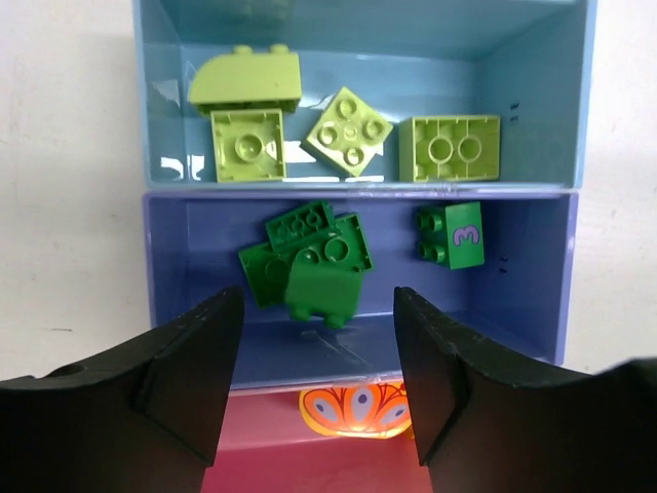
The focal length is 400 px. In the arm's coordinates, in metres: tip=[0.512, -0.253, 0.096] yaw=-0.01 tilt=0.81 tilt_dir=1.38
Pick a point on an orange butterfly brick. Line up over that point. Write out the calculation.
Orange butterfly brick: at (365, 411)
Spot straight below the gripper: (303, 279)
Offset right in the image ≈ 0.032 m
Offset up in the image ≈ -0.069 m
Image right, in the arm's axes = (cos(yaw), sin(yaw)) = (cos(-0.01), sin(-0.01)) = (1.000, -0.010)
Image up, in the arm's axes = (-sin(yaw), cos(yaw)) = (0.010, 1.000)
Move = offset right * image right + offset up * image up = 0.032 * (1.000, -0.010) + (-0.069) * (0.010, 1.000) = (0.031, -0.069) m
Goal = tip + move = (0.512, -0.253) + (0.031, -0.069) = (0.543, -0.322) m
Length of the move = sqrt(0.031^2 + (-0.069)^2) = 0.076 m
Already lined up (within 0.02 m)? 0.076 >= 0.02, so no
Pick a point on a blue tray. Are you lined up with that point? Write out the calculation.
Blue tray: at (509, 59)
Spot straight below the gripper: (303, 279)
Offset right in the image ≈ 0.102 m
Offset up in the image ≈ 0.105 m
Image right, in the arm's axes = (cos(yaw), sin(yaw)) = (cos(-0.01), sin(-0.01)) = (1.000, -0.010)
Image up, in the arm's axes = (-sin(yaw), cos(yaw)) = (0.010, 1.000)
Move = offset right * image right + offset up * image up = 0.102 * (1.000, -0.010) + 0.105 * (0.010, 1.000) = (0.103, 0.104) m
Goal = tip + move = (0.512, -0.253) + (0.103, 0.104) = (0.615, -0.149) m
Length of the move = sqrt(0.103^2 + 0.104^2) = 0.146 m
Lined up (within 0.02 m)? 0.146 >= 0.02, so no
